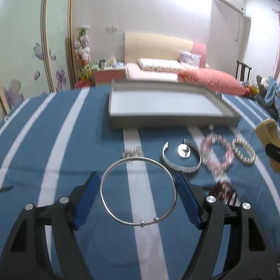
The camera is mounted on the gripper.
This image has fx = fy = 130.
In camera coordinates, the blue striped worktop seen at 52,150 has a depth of 0.197 metres.
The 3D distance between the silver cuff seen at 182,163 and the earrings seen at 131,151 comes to 0.082 metres.
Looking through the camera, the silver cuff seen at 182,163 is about 0.197 metres away.
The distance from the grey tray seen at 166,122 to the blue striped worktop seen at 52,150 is 0.220 metres.
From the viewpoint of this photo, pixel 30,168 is 0.164 metres away.
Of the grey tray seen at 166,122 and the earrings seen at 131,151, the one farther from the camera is the grey tray.
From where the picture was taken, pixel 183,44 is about 1.743 metres away.
